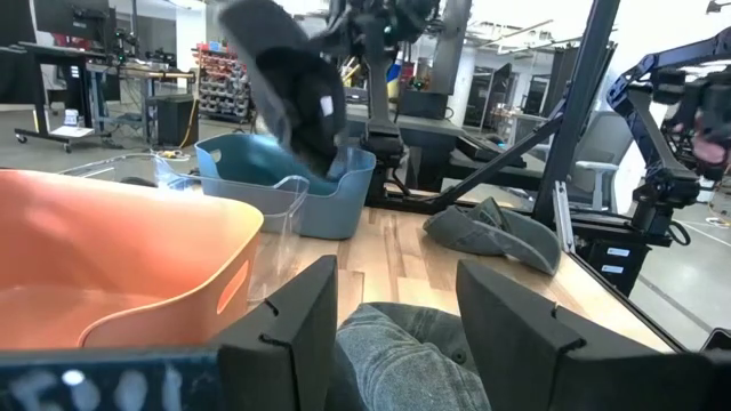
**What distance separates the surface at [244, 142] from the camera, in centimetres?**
61.7

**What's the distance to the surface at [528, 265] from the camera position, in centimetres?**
56.9

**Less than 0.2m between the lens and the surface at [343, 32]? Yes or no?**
no

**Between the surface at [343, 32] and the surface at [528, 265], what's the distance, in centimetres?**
45.8

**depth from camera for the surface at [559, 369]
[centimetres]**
6.1

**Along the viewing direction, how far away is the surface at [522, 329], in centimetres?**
7.1

